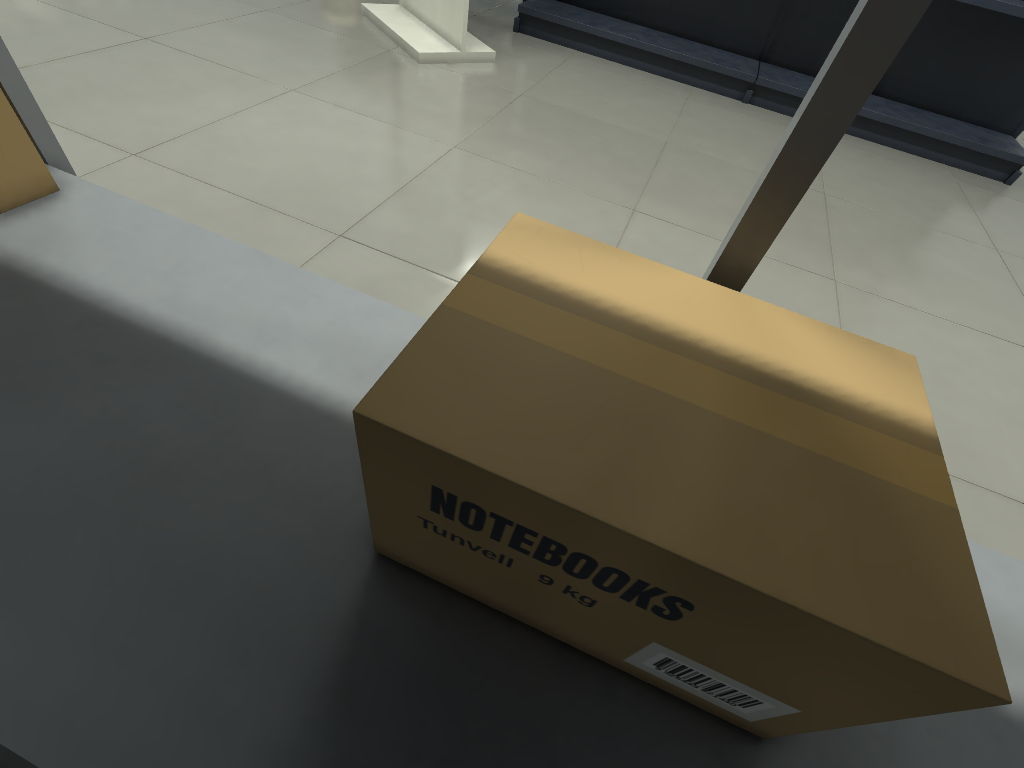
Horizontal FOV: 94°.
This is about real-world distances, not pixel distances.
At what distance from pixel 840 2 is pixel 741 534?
2889mm

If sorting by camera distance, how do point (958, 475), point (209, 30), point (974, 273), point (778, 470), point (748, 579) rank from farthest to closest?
point (209, 30), point (974, 273), point (958, 475), point (778, 470), point (748, 579)

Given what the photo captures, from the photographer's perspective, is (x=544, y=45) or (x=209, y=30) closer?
(x=209, y=30)

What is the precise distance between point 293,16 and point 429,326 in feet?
8.005

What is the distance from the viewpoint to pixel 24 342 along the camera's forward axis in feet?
2.066

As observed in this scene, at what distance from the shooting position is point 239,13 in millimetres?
1986

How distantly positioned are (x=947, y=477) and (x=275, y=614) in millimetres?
611

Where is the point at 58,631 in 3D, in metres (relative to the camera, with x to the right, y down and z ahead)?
(-0.416, 0.227, 0.438)

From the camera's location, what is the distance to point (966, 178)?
210.5 cm

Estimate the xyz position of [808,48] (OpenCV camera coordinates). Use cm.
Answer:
(141.8, -160.5, 228.5)

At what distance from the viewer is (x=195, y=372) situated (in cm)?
64.2

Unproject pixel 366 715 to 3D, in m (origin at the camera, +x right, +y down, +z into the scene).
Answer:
(-0.132, 0.302, 0.435)

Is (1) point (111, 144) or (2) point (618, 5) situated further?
(2) point (618, 5)

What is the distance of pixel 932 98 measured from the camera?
224.1cm

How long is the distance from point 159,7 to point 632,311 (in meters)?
2.516

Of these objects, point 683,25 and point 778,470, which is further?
point 683,25

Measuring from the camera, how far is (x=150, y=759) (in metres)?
0.393

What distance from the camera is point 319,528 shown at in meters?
0.535

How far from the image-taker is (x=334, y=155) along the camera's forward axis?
1.365 m

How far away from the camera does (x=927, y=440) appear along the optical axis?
1.332 ft

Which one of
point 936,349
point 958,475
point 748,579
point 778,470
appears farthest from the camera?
point 936,349

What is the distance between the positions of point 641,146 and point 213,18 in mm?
1770

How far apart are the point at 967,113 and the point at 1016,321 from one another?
1.538m
